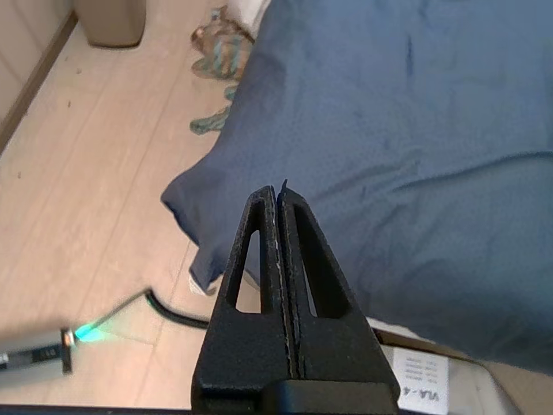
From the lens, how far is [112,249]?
0.935m

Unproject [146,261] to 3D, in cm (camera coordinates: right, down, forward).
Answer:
(-34.1, 14.2, 93.9)

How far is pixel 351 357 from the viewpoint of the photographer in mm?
74

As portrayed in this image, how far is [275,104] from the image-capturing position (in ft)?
1.528

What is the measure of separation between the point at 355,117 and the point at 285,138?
87 millimetres

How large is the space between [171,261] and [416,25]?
745 mm

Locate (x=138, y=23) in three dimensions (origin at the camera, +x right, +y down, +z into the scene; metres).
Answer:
(-0.410, -0.545, 1.068)

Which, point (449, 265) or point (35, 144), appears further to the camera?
point (35, 144)

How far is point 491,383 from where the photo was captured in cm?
73.8

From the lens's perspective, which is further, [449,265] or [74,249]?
[74,249]

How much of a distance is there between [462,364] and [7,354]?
3.269 ft

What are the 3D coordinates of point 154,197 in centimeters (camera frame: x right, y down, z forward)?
(-34.0, -2.7, 99.7)

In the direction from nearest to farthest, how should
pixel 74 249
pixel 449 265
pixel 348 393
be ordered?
pixel 348 393
pixel 449 265
pixel 74 249

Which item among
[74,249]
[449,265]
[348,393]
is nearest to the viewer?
[348,393]

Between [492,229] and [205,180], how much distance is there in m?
0.337

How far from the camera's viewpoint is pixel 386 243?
16.83 inches

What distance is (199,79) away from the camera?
1.133 metres

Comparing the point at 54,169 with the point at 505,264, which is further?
the point at 54,169

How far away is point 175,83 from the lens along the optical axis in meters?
1.113

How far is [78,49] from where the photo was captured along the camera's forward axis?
3.586ft

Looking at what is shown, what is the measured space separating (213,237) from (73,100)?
0.834 meters

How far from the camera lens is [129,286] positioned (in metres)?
0.913

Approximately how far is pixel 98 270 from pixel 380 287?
2.448 feet
